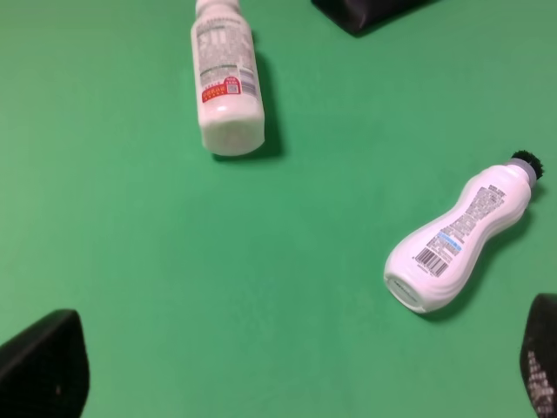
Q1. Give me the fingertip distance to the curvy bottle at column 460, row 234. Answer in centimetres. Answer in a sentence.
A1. The Euclidean distance from the gripper fingertips to the curvy bottle at column 460, row 234 is 25.0 cm.

